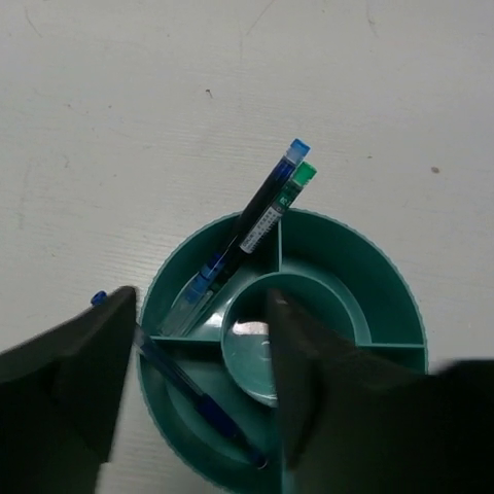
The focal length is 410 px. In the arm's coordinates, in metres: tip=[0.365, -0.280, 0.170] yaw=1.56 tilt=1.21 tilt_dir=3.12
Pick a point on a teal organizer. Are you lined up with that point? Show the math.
Teal organizer: pixel (315, 257)
Spot straight below the gripper: (199, 333)
Gap right in the picture ≈ 0.078 m
Gap up in the picture ≈ 0.053 m
Picture right, in the arm's axes = (cos(yaw), sin(yaw)) = (cos(1.56), sin(1.56)) = (0.011, 1.000)
Picture up, in the arm's axes = (-sin(yaw), cos(yaw)) = (-1.000, 0.011)
Move = gap right · picture right + gap up · picture up = 0.078 · (0.011, 1.000) + 0.053 · (-1.000, 0.011) = (-0.052, 0.079) m
New position = tip + move = (0.365, -0.280) + (-0.052, 0.079) = (0.313, -0.201) m
Distance to move = √((-0.052)² + 0.079²) = 0.095 m
Lined up (within 0.02 m)? 0.095 ≥ 0.02, so no
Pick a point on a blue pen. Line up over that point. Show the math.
Blue pen: pixel (150, 350)
Spot straight below the gripper: (199, 333)
Gap right in the picture ≈ -0.024 m
Gap up in the picture ≈ -0.014 m
Picture right, in the arm's axes = (cos(yaw), sin(yaw)) = (cos(1.56), sin(1.56)) = (0.011, 1.000)
Picture up, in the arm's axes = (-sin(yaw), cos(yaw)) = (-1.000, 0.011)
Move = gap right · picture right + gap up · picture up = -0.024 · (0.011, 1.000) + (-0.014) · (-1.000, 0.011) = (0.014, -0.024) m
New position = tip + move = (0.365, -0.280) + (0.014, -0.024) = (0.379, -0.304) m
Distance to move = √(0.014² + (-0.024)²) = 0.028 m
Lined up to begin with (within 0.02 m)? 0.028 ≥ 0.02, so no
